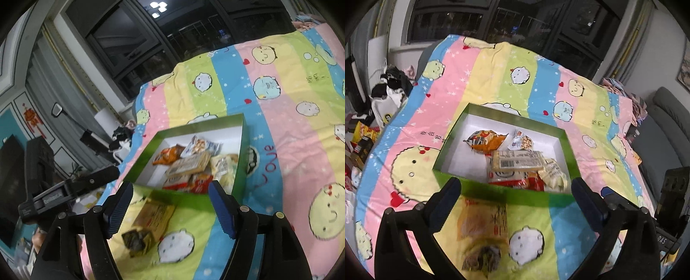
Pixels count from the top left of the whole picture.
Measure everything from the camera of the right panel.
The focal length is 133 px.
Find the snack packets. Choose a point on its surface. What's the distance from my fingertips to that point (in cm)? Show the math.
Where the fingertips would meet: at (517, 175), depth ≈ 13.1 cm
Snack packets: at (517, 164), depth ≈ 25.0 cm
Forward = object depth - fingertip depth = 25.0 - 13.1 = 11.9 cm
Right of the fingertips ≈ -0.1 cm
Down from the fingertips ≈ 1.1 cm
Distance = √(forward² + right² + down²) = √(11.9² + (-0.1)² + 1.1²) = 12.0 cm
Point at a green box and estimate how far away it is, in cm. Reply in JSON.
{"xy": [505, 195], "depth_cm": 19.6}
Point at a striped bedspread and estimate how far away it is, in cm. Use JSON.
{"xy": [482, 79], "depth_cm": 42.0}
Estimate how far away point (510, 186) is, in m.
0.236
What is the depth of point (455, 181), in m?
0.094
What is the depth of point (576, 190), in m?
0.096
